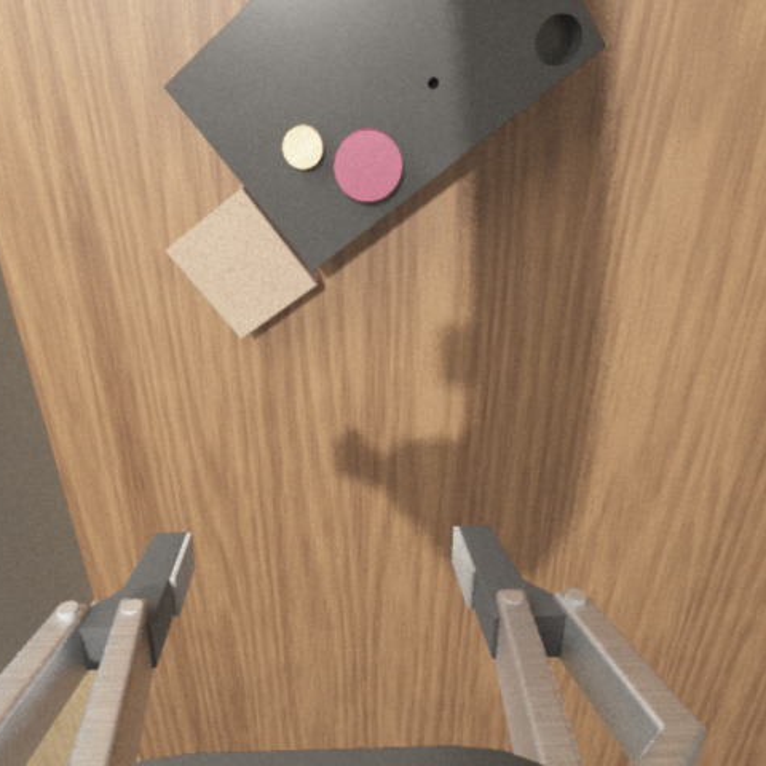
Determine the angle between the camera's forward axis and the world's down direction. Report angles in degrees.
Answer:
approx. 27°
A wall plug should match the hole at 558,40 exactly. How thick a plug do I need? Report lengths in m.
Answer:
approx. 0.026 m
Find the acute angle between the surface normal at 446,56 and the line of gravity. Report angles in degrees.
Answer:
approx. 0°
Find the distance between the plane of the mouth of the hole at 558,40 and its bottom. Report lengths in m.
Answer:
approx. 0.019 m
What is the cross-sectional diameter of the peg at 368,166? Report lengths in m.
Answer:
approx. 0.040 m
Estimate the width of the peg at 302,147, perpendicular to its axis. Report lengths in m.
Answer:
approx. 0.023 m
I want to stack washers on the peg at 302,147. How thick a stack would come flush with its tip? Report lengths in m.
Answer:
approx. 0.010 m
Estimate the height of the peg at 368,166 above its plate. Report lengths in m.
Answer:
approx. 0.016 m
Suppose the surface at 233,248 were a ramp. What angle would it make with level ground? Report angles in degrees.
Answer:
approx. 0°
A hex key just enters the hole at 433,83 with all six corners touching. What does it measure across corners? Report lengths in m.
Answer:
approx. 0.007 m
